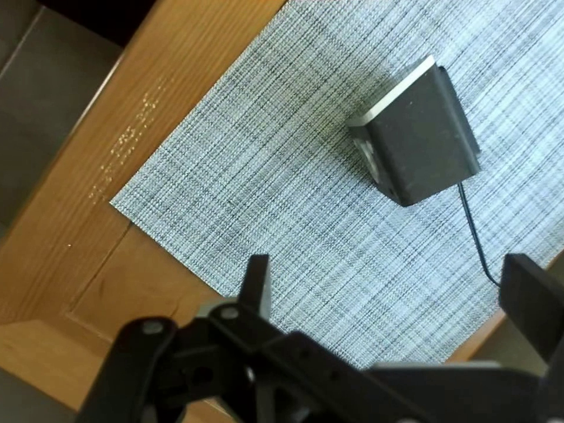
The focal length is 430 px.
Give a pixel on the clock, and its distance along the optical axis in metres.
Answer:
(422, 137), 0.271 metres

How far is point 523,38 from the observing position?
34.5cm

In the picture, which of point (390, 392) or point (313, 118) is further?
point (313, 118)

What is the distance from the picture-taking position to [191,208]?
0.38 metres

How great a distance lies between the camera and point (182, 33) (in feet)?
1.16

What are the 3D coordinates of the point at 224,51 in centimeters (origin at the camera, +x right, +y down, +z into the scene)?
(-4.6, -13.0, 35.6)

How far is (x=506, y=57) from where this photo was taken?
1.143ft

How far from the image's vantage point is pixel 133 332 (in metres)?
0.11

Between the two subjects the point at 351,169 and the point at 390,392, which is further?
the point at 351,169

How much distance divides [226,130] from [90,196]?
131mm

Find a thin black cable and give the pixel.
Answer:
(473, 230)

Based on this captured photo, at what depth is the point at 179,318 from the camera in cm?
40.5

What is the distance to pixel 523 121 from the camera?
14.09 inches

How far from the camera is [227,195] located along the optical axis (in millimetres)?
376

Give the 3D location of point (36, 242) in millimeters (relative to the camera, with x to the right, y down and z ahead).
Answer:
(-214, 27, 390)

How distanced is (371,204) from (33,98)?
1.11 meters

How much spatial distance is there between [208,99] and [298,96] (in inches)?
2.94

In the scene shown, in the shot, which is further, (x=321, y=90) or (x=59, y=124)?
(x=59, y=124)

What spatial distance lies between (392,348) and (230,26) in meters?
0.32
